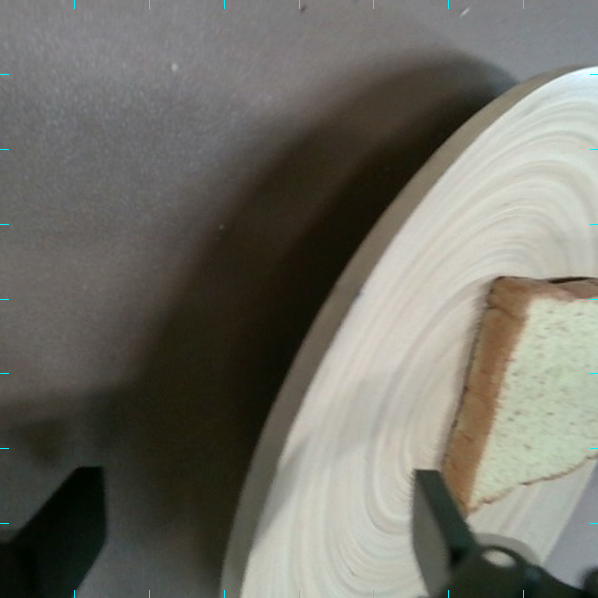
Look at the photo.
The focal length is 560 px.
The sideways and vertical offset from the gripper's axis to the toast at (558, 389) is 5.4 in right and 0.3 in up.
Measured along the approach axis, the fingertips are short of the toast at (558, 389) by 4.1 in.
